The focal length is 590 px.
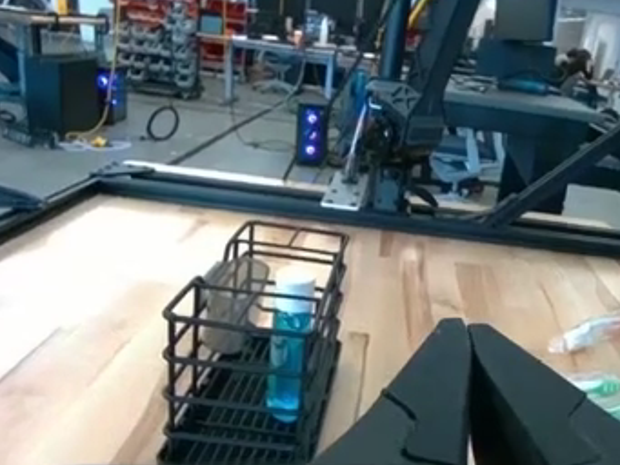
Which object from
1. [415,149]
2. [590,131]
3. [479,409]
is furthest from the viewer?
[590,131]

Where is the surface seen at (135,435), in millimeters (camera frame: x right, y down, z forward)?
(-107, 128, 391)

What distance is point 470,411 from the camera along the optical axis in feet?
0.269

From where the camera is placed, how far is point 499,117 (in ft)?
3.778

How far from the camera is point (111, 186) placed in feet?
2.702

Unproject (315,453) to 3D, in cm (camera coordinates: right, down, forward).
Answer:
(0.5, 13.7, 36.7)

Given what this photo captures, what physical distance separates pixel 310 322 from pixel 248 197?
459 millimetres

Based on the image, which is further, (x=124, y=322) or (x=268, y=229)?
(x=268, y=229)

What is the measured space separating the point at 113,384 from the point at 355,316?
0.691ft

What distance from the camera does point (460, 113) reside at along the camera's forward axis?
3.832 ft

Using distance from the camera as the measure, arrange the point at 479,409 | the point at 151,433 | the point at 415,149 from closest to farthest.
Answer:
the point at 479,409, the point at 151,433, the point at 415,149

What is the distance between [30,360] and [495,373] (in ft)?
1.469

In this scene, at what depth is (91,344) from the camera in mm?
482

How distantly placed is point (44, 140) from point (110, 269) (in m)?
3.517

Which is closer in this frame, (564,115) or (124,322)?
(124,322)

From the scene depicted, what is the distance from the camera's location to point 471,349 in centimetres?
8.8

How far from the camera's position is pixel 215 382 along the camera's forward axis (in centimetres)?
41.3

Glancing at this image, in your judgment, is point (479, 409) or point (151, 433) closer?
point (479, 409)

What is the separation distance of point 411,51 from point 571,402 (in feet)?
2.179

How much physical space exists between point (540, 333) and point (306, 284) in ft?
0.956

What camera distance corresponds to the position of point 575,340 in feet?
1.703

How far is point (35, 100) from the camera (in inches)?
145.69

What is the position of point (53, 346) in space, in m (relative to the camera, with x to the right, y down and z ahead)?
(-0.189, 0.086, 0.479)
